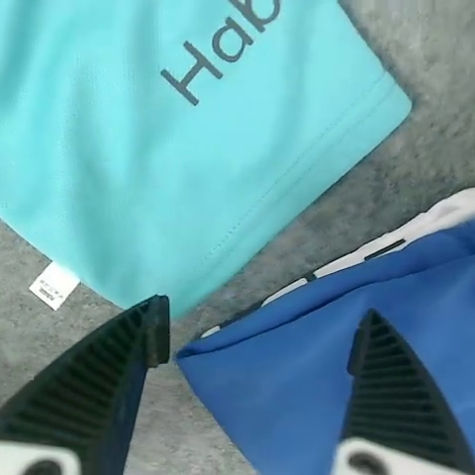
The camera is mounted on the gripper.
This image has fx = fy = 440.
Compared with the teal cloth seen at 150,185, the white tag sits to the left in the photo.
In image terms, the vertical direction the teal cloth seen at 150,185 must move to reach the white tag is down.
